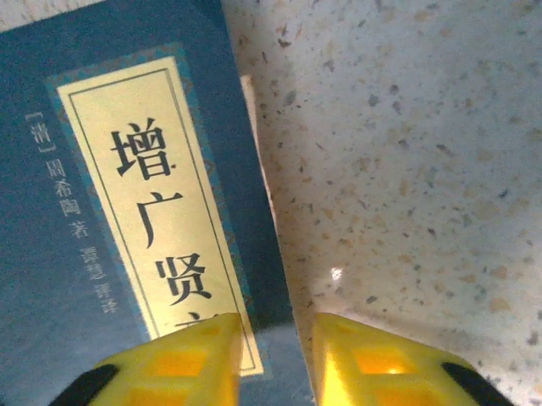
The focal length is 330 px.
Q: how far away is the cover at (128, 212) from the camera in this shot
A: The cover at (128, 212) sits about 8.5 centimetres away.
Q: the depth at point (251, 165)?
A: Roughly 8.0 centimetres.
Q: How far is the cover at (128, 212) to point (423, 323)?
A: Roughly 8.3 centimetres.
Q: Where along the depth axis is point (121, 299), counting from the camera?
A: Around 9.2 centimetres.
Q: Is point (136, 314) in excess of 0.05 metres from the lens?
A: yes
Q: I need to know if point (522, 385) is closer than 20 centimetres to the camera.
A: yes
